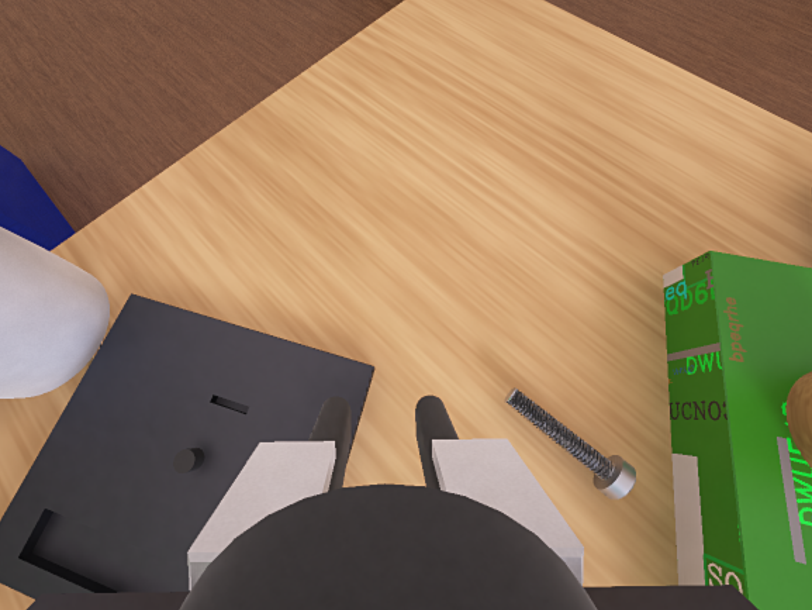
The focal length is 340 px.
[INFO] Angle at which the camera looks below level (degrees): 73
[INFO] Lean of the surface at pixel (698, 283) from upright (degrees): 0
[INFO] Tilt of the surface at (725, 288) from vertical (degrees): 90
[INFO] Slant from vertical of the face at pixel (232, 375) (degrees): 90
